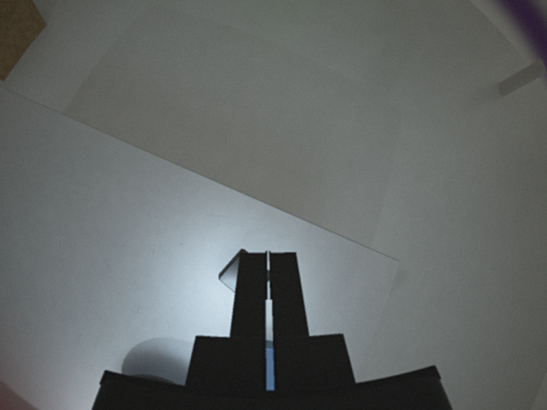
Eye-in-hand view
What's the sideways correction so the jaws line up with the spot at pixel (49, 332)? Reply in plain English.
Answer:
Best guess: 36.3 cm left.
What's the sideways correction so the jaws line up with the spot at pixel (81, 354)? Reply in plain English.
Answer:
Best guess: 30.1 cm left.
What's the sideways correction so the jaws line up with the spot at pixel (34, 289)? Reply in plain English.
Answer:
Best guess: 38.6 cm left.
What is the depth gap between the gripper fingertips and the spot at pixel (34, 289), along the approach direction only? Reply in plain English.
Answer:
10.3 cm ahead.
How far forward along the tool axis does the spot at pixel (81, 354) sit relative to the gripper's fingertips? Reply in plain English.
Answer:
Something like 6.1 cm.
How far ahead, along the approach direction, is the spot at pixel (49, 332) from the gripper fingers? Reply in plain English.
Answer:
6.7 cm more.
